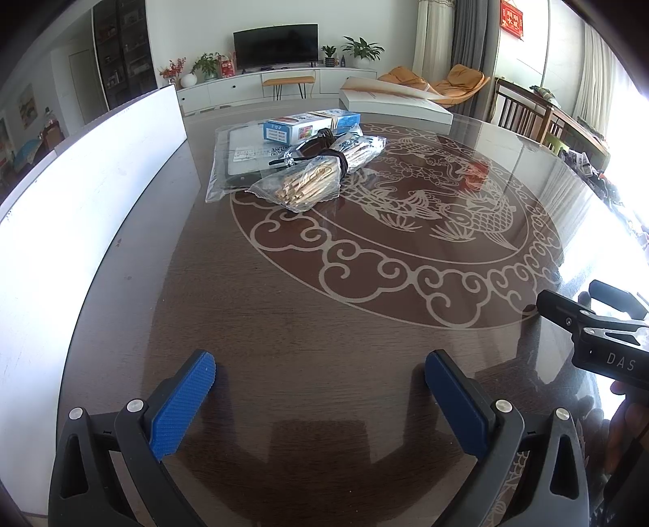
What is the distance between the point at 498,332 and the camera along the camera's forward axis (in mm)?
116

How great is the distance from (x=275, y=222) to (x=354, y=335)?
0.319ft

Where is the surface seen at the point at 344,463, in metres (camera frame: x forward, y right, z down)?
(0.083, 0.011, 0.076)

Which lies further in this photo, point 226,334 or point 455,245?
point 455,245

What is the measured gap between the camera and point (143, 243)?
6.43 inches

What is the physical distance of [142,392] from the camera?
97mm

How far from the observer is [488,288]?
0.135m

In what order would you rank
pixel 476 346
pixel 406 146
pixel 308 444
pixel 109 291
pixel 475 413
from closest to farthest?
1. pixel 475 413
2. pixel 308 444
3. pixel 476 346
4. pixel 109 291
5. pixel 406 146

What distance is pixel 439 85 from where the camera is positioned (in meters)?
1.505

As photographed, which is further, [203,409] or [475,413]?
[203,409]

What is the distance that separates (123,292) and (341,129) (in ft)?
0.919

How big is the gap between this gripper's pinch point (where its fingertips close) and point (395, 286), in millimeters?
54

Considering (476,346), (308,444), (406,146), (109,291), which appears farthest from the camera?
(406,146)

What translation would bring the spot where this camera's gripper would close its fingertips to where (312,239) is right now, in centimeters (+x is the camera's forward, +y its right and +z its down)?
(2.8, -0.3, -6.0)

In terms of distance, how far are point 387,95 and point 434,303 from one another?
45.8 centimetres

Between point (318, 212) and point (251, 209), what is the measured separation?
51 millimetres

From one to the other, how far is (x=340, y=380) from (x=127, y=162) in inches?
10.50

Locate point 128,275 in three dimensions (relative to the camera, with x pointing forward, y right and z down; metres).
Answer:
(0.144, -0.139, -0.003)

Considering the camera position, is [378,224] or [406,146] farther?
[406,146]

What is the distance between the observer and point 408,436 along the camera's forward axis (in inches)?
3.48

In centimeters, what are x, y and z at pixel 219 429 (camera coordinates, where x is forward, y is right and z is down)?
(9.0, -4.4, 6.7)

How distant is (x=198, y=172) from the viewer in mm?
227

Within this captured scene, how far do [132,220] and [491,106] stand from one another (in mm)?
2659

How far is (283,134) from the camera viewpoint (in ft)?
0.703

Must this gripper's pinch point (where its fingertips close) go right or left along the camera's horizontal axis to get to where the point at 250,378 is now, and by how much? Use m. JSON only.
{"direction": "left", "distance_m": 0.031}

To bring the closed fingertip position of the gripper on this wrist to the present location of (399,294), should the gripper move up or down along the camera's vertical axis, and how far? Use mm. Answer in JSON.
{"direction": "up", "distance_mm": 27}

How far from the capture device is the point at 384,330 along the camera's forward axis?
12.0 cm
